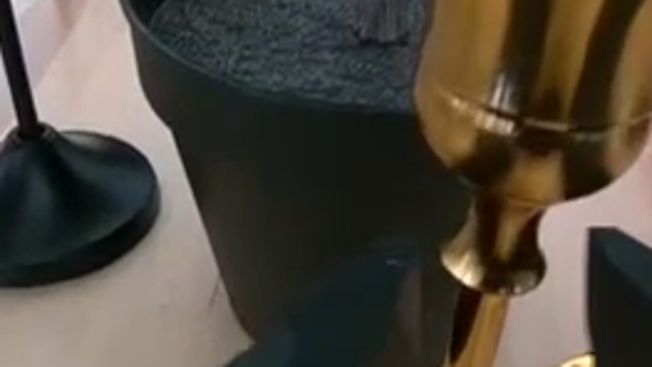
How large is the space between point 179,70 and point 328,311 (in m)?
0.087

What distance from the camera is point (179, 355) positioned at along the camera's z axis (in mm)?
227

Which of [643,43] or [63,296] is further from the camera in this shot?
[63,296]

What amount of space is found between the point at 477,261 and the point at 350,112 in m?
0.061

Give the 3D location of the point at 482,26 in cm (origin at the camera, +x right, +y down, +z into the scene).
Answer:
(1.4, -1.4, 7.2)

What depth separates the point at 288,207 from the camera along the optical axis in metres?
0.169

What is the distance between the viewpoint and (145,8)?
0.196 metres

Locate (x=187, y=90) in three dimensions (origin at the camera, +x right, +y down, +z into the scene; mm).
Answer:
(-26, -18, 158)

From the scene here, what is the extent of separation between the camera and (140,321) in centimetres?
23.7

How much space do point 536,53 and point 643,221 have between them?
222 mm

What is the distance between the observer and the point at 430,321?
0.199 m

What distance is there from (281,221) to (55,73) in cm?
20.0

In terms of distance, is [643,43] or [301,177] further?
[301,177]

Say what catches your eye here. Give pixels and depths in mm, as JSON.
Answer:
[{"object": "black holder", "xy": [26, 182], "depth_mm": 253}]

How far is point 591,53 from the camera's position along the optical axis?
2.69 inches

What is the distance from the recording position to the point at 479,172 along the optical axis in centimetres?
8.0

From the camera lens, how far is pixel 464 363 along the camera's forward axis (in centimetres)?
9.6

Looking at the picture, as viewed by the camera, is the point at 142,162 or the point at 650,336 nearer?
the point at 650,336
